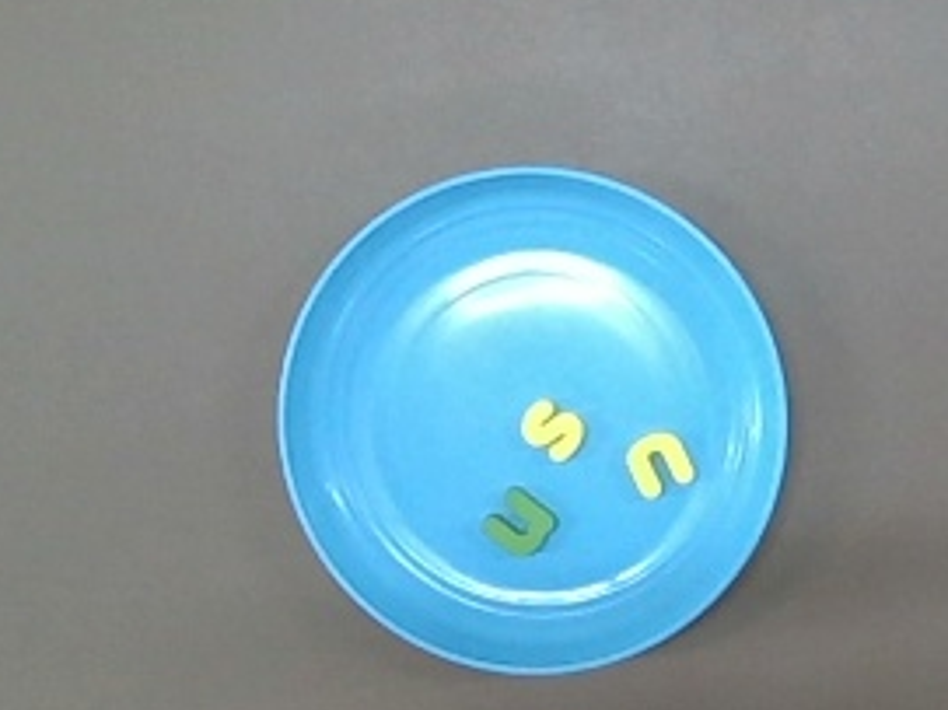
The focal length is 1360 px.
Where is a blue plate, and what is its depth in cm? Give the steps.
Position in the image: (533, 386)
Edge pixels: (278, 421), (785, 421)
Apparent size = 785 − 278 = 507 px
True size ≈ 19.8 cm
Depth = focal length × true size / apparent size = 1360 × 19.8 / 507 = 53.1 cm
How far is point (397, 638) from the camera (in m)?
0.562
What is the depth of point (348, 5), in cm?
53.9
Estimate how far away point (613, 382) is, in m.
0.542
